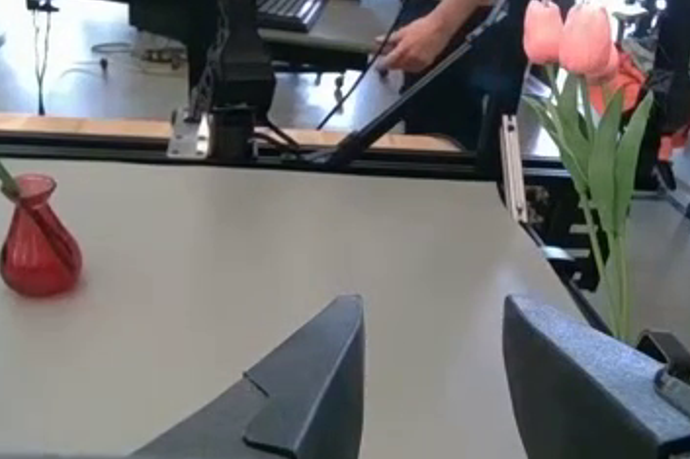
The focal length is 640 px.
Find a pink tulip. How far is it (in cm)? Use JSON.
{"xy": [542, 20], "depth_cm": 44.9}
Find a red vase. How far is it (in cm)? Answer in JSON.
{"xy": [40, 256], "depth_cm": 55.4}
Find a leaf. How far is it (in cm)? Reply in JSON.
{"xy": [630, 143], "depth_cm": 43.1}
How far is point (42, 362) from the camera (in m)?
0.50
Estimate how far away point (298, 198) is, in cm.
78.5
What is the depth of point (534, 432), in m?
0.09
